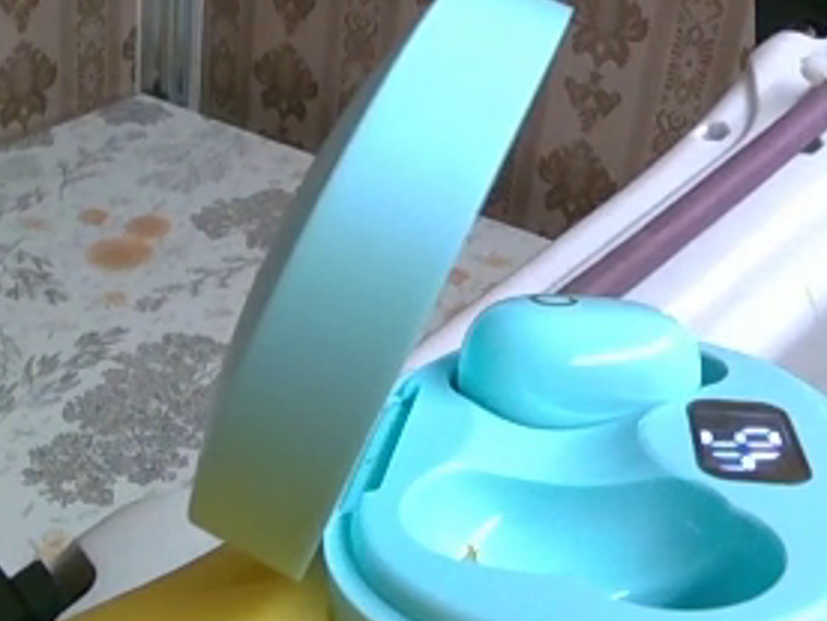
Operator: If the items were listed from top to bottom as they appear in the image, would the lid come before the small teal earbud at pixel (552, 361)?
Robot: yes
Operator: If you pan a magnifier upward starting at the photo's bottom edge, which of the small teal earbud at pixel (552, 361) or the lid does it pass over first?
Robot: the small teal earbud
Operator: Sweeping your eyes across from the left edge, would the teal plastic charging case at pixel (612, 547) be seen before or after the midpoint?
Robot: after
